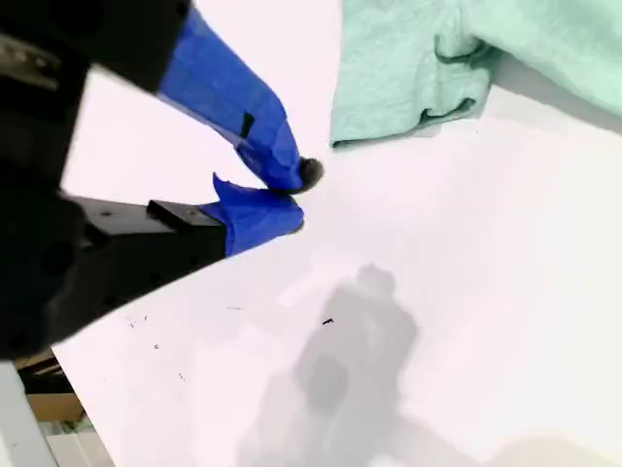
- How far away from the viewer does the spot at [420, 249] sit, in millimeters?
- ~160 millimeters.
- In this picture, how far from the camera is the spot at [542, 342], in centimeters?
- ~13.3 centimeters.
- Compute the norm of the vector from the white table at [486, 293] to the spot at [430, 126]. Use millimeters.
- ~75 millimeters.
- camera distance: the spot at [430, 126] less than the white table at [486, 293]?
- Nope.
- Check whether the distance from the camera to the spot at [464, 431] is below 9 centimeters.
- Nope.
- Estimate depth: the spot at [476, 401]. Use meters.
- ~0.139 meters.
